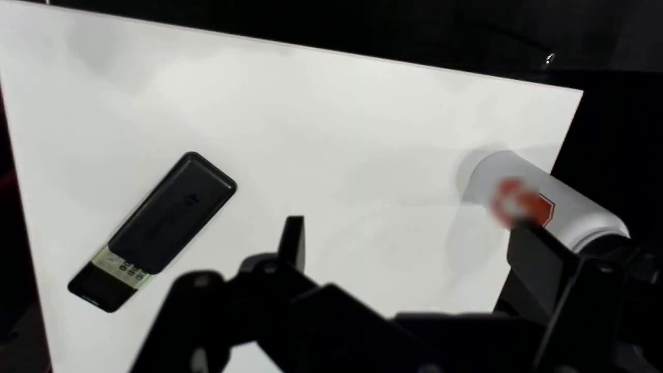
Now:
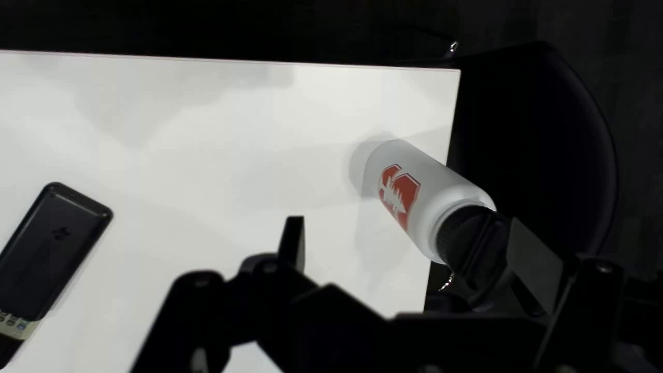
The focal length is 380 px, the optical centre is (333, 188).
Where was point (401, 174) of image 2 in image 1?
[528, 190]
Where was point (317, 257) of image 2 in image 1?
[406, 251]
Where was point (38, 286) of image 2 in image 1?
[162, 244]
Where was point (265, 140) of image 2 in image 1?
[386, 137]
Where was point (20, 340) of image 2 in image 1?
[135, 289]
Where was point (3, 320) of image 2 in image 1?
[125, 270]
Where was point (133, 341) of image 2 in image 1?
hidden
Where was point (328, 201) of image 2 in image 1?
[429, 201]
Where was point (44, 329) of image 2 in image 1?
[154, 282]
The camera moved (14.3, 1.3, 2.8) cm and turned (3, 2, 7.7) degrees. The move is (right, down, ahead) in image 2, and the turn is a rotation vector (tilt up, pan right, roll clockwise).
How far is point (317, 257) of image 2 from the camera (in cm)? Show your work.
Match in image 1: (406, 251)
Lens distortion: small
Corrected for the turn = (406, 251) rotated by (-3, -2, -7.7) degrees = (402, 262)
Parallax in x = 402 − 317 = 85 px
Pixels from centre = 402 − 333 = 69 px
Depth = (focal length × move right − pixels from centre × move ahead) / parallax = (380 × 14.3 − 69 × 2.8) / 85 = (5434 − 193.2) / 85 = 5240.8 / 85 = 61.7 cm
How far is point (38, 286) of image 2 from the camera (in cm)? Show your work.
Match in image 1: (162, 244)
Lens distortion: small
Corrected for the turn = (162, 244) rotated by (-3, -2, -7.7) degrees = (155, 290)
Parallax in x = 155 − 38 = 117 px
Pixels from centre = 155 − 333 = -178 px
Depth = (focal length × move right − pixels from centre × move ahead) / parallax = (380 × 14.3 − (-178) × 2.8) / 117 = (5434 − (-498.4)) / 117 = 5932.4 / 117 = 50.7 cm
